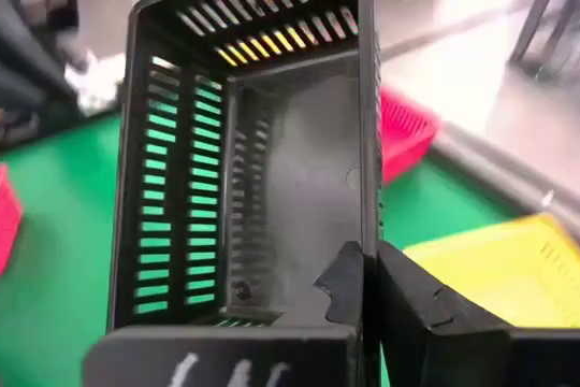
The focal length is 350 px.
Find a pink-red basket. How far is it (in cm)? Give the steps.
Position in the image: (3, 208)
Edge pixels: (4, 166), (4, 271)
Size in pixels = 271 - 166 = 105 px
Physical size ~ 10.4 cm
Depth = focal length * physical size / size in pixels = 350 * 10.4 / 105 = 34.7 cm
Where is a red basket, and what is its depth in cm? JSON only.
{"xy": [411, 124], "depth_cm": 43.7}
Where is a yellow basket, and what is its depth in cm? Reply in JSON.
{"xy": [515, 263], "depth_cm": 33.1}
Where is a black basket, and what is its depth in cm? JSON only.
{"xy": [249, 184], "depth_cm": 18.0}
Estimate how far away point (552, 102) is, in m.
2.03
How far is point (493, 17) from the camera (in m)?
2.70
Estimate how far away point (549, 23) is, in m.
2.35
